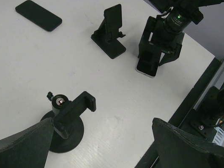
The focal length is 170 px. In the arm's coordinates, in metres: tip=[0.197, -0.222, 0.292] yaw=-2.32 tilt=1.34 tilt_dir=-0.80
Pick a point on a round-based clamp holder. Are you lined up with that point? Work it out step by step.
Round-based clamp holder: pixel (67, 125)
Going straight down, the gripper lands at: (78, 159)
Error right in the picture ≈ -0.032 m
Error up in the picture ≈ 0.028 m
Picture right, in the arm's axes = (cos(yaw), sin(yaw)) = (cos(-2.32), sin(-2.32)) = (-0.681, -0.732)
Picture up, in the arm's axes = (-sin(yaw), cos(yaw)) = (0.732, -0.681)
Move = error right * picture right + error up * picture up = -0.032 * (-0.681, -0.732) + 0.028 * (0.732, -0.681) = (0.042, 0.004) m
New position = tip + move = (0.197, -0.222) + (0.042, 0.004) = (0.239, -0.218) m
Distance to move = sqrt(0.042^2 + 0.004^2) = 0.042 m
Lined up (within 0.02 m)? 0.042 >= 0.02, so no
